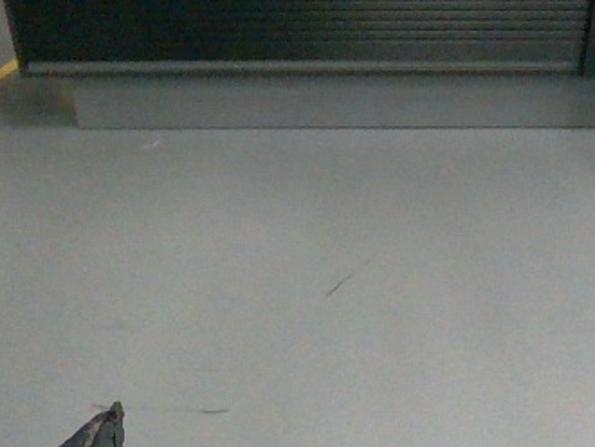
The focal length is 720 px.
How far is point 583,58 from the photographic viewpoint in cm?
166.4

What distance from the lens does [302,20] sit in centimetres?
168.5

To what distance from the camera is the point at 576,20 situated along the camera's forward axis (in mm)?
1630

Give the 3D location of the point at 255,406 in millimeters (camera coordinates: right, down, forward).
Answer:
(-54, 241, 942)

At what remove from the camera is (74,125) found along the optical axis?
6.372 feet

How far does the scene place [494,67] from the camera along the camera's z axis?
169.1 cm

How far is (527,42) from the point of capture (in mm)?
1661

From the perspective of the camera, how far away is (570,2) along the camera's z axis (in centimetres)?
161.6

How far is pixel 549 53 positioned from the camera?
5.468 ft

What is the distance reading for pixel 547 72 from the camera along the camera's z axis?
1.683 m
